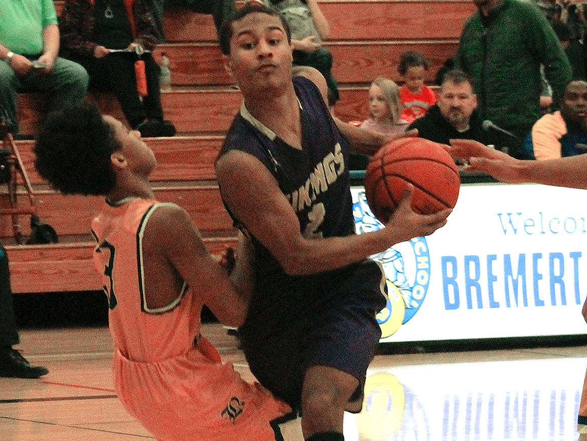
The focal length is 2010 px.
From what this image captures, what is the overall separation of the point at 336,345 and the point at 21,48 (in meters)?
9.51

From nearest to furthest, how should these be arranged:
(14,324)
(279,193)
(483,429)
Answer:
(279,193) < (483,429) < (14,324)

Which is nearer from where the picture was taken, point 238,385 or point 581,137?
point 238,385

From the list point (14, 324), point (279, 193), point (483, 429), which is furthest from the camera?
point (14, 324)

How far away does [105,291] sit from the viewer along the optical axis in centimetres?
605

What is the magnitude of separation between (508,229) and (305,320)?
21.2 ft

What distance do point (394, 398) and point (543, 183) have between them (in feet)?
13.9

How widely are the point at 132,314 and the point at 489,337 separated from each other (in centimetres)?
669

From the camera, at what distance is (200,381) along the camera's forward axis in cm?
576

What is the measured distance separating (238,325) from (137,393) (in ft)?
1.18

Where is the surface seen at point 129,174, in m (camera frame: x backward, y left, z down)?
(-5.91, 0.48, -0.14)

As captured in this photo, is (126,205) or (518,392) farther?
(518,392)

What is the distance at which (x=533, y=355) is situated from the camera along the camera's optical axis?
39.0ft

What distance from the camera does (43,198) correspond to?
14.9 metres

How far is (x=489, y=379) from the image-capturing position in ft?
34.4

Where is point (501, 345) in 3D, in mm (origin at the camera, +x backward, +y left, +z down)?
(-12425, -1284, 771)

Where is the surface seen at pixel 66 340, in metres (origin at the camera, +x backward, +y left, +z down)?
(-13.63, 1.54, 0.81)

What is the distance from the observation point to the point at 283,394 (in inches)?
236

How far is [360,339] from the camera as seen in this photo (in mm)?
5687

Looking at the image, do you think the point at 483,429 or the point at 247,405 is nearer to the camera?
the point at 247,405

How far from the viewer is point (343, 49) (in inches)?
716

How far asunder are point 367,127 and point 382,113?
0.16m

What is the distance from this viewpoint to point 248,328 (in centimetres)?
597
